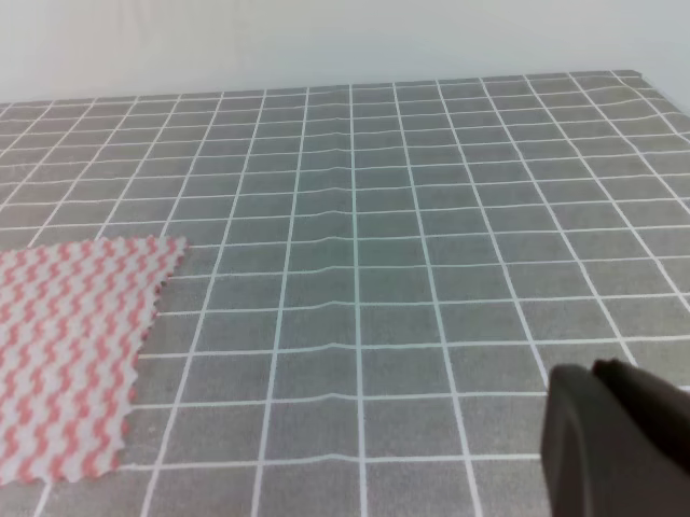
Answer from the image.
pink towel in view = Yes.
